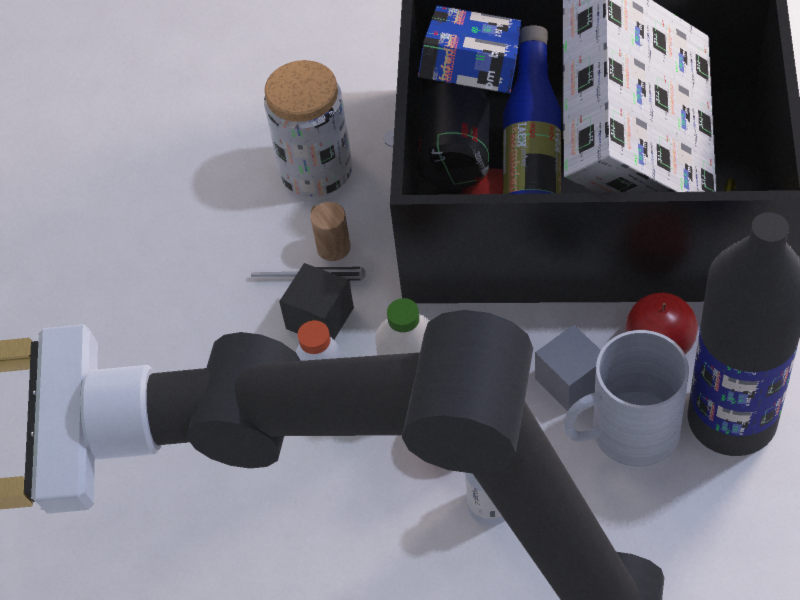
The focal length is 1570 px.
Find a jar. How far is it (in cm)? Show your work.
Position in the image: (308, 128)
Edges: (295, 61), (321, 194)
Apparent size = sqrt((321 - 295)^2 + (194 - 61)^2) = 136 px
Actual size ≈ 15.3 cm
Depth = focal length * actual size / apparent size = 1570 * 15.3 / 136 = 176.6 cm
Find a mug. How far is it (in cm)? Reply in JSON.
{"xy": [635, 381], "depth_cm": 154.8}
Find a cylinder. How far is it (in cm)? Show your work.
Position in the image: (330, 231)
Edges: (325, 202), (336, 260)
Apparent size = sqrt((336 - 325)^2 + (260 - 202)^2) = 59 px
Actual size ≈ 6.6 cm
Depth = focal length * actual size / apparent size = 1570 * 6.6 / 59 = 175.6 cm
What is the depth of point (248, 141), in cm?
179.2
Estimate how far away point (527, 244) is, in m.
1.55
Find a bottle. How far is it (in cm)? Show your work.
Position in the image: (532, 123)
Edges: (504, 109), (559, 109)
Apparent size = 559 - 504 = 55 px
Actual size ≈ 5.7 cm
Depth = focal length * actual size / apparent size = 1570 * 5.7 / 55 = 162.7 cm
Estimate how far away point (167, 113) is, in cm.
182.6
